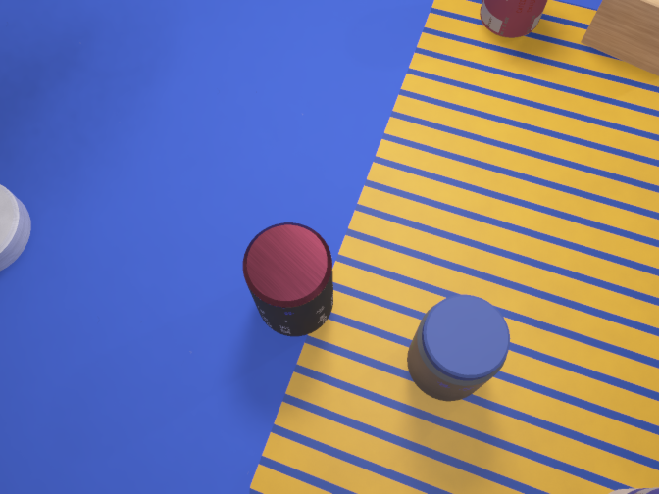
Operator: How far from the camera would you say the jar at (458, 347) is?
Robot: Looks like 50.3 cm.
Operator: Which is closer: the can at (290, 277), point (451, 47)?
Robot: The can at (290, 277) sits closer.
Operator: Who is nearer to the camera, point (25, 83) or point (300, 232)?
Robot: Point (300, 232).
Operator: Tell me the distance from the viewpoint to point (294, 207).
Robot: Roughly 67.0 cm.
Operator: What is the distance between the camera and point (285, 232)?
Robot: Somewhere near 54.0 cm.
